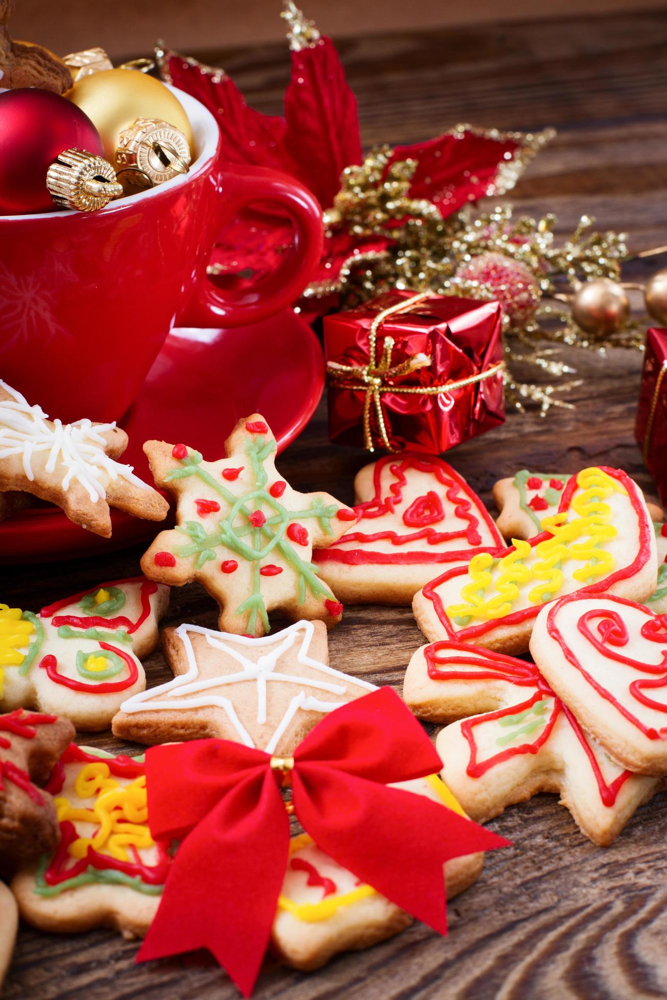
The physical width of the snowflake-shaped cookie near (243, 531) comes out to 62 mm.
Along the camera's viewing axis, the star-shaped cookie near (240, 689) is 369 mm out.
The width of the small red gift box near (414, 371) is 46 mm.
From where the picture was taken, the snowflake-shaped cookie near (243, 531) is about 396 mm away.
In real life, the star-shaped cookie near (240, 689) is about 59 mm long.
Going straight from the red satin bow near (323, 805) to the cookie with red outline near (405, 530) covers 102 mm.
